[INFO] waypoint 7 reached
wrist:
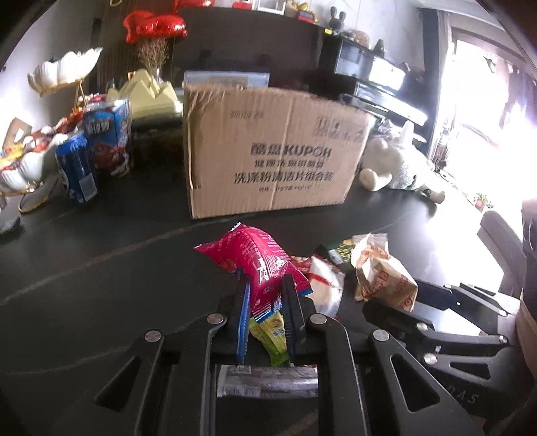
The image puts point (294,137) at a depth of 8.2 in.
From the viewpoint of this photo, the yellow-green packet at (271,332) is 5.9 in away.
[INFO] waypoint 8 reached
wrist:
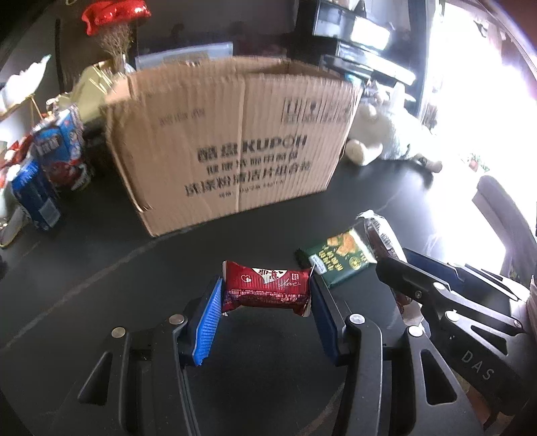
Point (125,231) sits 8.0 in from the camera.
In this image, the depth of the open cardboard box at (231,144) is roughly 6.3 in.
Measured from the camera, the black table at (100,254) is 7.1 in away.
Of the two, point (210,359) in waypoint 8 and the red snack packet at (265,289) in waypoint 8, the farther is point (210,359) in waypoint 8.
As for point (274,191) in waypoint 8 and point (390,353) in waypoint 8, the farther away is point (274,191) in waypoint 8.
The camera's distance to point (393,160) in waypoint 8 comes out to 15.0 in.
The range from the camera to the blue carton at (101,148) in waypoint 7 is 9.5 in.
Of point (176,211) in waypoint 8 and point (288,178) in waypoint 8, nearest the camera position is point (176,211) in waypoint 8.
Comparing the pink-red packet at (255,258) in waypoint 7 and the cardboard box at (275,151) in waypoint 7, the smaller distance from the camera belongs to the pink-red packet.
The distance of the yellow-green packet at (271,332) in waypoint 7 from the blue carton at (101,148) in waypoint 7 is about 14.4 in.
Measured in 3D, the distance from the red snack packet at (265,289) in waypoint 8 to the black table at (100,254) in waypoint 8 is 8.0 in.
